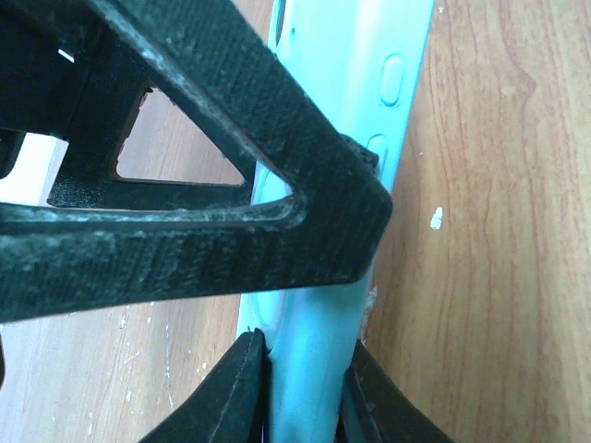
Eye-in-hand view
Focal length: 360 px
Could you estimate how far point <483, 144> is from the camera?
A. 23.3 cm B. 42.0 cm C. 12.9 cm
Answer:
C
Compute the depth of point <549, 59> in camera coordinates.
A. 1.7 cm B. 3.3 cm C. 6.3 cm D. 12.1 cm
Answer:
D
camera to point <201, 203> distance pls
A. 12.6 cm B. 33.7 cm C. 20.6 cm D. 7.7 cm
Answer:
A
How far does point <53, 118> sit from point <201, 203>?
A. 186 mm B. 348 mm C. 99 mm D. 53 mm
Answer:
D
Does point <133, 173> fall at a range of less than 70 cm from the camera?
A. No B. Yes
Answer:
B
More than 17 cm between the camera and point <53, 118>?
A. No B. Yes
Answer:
A
